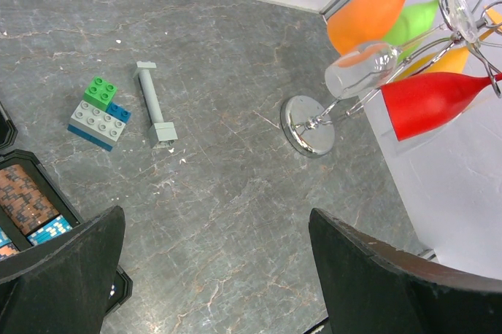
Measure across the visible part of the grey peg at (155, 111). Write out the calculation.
Actual size ≈ 14.0 cm
Opposite edges: (141, 61), (166, 147)
Size in the image = √((166 - 141)² + (147 - 61)²) = 90 px
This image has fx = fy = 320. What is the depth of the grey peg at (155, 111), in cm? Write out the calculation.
Distance from the camera = focal length × actual size / size in the image = 320 × 14.0 / 90 = 49.8 cm
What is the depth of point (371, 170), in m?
0.78
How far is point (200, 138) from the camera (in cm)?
54.2
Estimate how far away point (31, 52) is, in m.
0.44
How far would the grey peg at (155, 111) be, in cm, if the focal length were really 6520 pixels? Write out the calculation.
Distance from the camera = focal length × actual size / size in the image = 6520 × 14.0 / 90 = 1014.2 cm
